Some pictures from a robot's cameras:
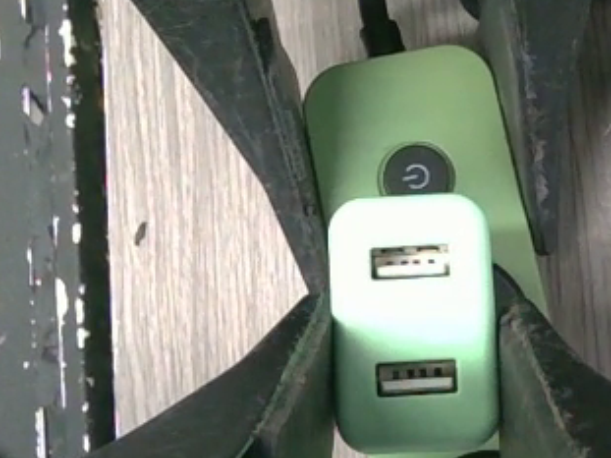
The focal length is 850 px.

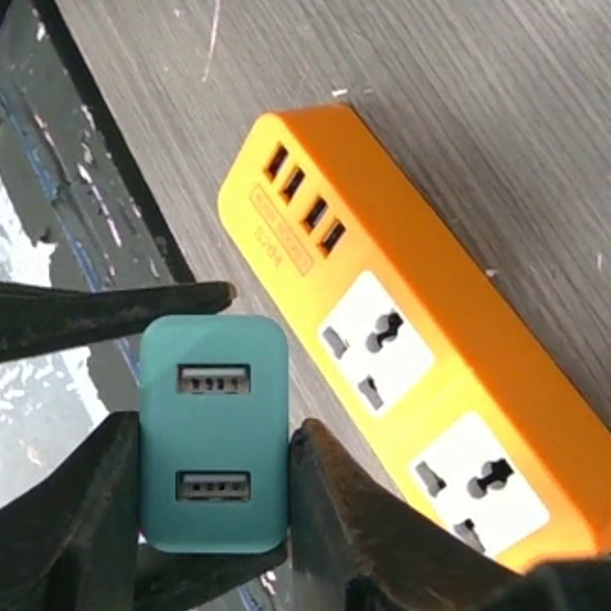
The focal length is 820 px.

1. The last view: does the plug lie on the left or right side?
Left.
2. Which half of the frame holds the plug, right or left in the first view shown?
Right.
